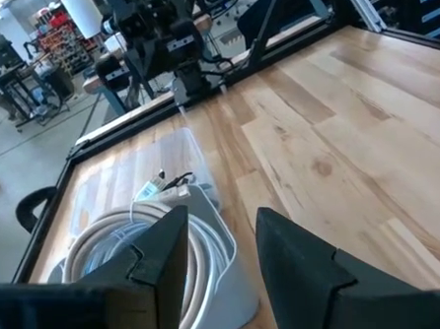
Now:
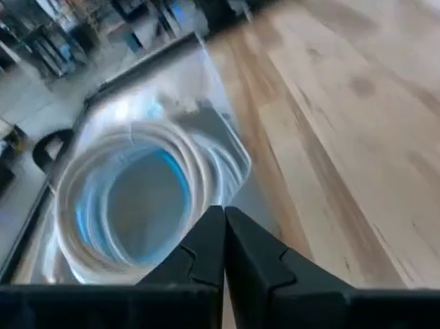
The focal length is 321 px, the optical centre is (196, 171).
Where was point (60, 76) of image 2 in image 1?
[31, 118]
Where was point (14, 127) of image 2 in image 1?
out of view
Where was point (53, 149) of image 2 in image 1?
[37, 207]
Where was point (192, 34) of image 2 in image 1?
[172, 100]
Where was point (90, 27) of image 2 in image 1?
[63, 70]
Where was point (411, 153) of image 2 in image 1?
[362, 231]
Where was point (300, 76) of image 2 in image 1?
[270, 152]
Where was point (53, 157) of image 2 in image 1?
[37, 215]
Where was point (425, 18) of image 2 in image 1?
[368, 110]
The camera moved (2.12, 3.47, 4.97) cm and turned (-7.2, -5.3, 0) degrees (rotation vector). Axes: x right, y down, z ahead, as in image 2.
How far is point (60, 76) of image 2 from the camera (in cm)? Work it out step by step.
Match in image 1: (31, 118)
Lens distortion: small
Corrected for the turn = (31, 118) rotated by (7.2, 5.3, 0) degrees = (63, 79)
Shift in x = 63 - 60 = 3 px, too small to triangulate
Depth by eye ~ 549.5 cm
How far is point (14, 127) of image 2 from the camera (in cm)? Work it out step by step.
Match in image 1: out of view, so can't triangulate
Depth by eye ~ 431.4 cm
